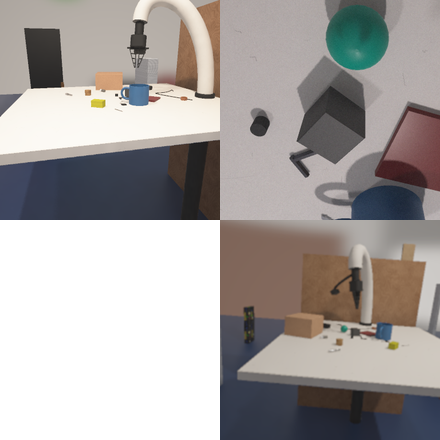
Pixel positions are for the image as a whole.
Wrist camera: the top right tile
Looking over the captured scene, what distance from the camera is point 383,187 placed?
0.30m

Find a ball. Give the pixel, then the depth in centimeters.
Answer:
(357, 37), 17.2 centimeters

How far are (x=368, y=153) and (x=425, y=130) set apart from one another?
0.204ft

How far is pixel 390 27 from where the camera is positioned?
0.21 meters

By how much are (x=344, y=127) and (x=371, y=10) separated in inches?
3.37

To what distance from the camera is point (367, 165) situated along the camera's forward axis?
11.35 inches

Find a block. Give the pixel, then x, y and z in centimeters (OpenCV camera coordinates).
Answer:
[332,126], at (0.3, 1.3, 21.5)

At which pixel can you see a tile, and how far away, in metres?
[432,150], 0.260 metres

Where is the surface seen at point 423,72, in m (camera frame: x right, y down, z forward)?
(0.076, -0.030, 0.224)

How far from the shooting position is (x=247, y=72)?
0.793 feet

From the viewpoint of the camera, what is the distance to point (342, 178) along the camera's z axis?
0.994ft

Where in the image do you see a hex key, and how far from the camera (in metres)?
(298, 164), 0.290 metres

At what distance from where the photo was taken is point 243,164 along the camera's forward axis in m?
0.30

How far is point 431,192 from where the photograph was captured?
11.92 inches

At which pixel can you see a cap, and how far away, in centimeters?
(259, 126), 25.6 centimeters

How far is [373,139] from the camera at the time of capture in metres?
0.27

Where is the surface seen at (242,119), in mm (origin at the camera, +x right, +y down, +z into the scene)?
(-80, 9, 270)
